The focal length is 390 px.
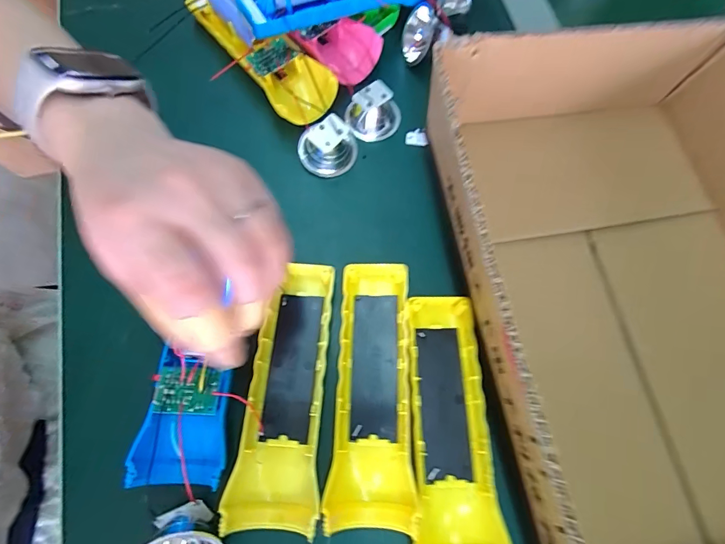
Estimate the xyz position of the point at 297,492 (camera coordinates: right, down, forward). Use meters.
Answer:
(-0.038, 0.128, 0.228)

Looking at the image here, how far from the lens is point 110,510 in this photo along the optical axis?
0.252 meters

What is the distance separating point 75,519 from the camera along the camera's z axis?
242 millimetres

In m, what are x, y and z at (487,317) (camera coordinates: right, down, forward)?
(0.071, 0.026, 0.218)

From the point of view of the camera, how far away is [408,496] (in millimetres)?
224

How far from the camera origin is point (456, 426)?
0.237 meters

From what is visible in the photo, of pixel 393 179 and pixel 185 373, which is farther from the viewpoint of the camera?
pixel 393 179

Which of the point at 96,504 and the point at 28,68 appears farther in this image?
the point at 96,504

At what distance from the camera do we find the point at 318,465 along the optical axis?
222mm

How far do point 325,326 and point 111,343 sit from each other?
165 millimetres

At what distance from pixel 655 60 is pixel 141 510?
0.461m

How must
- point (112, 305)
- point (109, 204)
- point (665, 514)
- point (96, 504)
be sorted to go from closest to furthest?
point (109, 204)
point (665, 514)
point (96, 504)
point (112, 305)

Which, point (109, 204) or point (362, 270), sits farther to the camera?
point (362, 270)

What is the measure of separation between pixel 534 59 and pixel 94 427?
38.2cm

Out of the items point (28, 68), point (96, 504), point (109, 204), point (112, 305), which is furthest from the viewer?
point (112, 305)

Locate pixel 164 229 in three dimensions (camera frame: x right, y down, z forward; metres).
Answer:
(-0.081, -0.018, 0.160)

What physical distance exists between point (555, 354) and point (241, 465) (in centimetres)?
21.8

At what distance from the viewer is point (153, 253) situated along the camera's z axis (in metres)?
0.157

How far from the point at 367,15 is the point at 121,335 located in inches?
12.84

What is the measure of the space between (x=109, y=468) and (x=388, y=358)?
202 millimetres

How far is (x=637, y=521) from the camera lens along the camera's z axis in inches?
8.99

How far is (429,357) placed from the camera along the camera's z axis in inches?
10.08

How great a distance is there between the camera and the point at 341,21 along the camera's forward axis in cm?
30.3
